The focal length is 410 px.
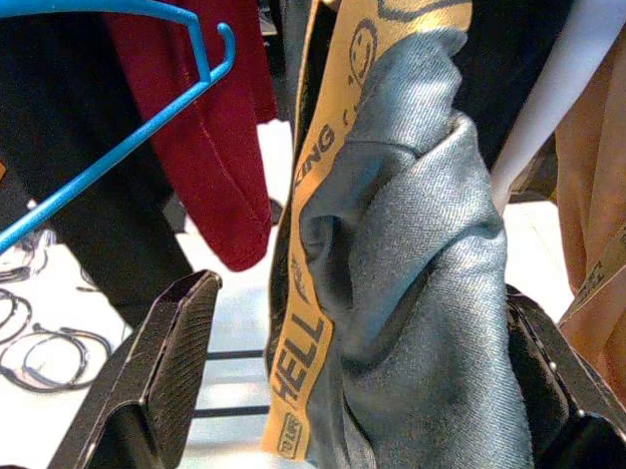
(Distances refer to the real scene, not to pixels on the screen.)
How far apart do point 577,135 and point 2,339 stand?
1100 mm

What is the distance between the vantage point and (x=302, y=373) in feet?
0.66

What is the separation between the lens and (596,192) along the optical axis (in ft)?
0.82

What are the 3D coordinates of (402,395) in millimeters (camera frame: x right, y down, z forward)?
(17, 30, 77)

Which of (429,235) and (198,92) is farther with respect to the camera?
(198,92)

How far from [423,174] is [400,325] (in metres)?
0.03

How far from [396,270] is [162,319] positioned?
0.158 ft

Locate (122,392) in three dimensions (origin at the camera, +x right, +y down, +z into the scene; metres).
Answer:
(-0.031, 0.026, 0.067)

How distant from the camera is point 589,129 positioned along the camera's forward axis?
0.25 metres

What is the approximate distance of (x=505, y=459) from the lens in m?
0.07

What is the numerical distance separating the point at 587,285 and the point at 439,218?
0.708 ft

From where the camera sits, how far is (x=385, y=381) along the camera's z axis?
82mm

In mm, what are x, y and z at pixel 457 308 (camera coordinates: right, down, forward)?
(28, 14, 77)

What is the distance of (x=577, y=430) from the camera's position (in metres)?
0.07

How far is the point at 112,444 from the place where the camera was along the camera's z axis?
64 mm

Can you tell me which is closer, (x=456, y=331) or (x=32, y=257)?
(x=456, y=331)

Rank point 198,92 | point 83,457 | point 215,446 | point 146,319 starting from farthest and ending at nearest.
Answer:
1. point 215,446
2. point 198,92
3. point 146,319
4. point 83,457

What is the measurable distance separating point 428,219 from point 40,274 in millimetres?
1115

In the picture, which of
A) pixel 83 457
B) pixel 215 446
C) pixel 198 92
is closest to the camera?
pixel 83 457

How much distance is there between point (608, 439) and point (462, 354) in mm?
27

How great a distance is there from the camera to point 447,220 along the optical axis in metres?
0.08

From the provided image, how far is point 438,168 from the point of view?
0.257 ft

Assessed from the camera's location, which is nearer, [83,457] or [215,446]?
[83,457]
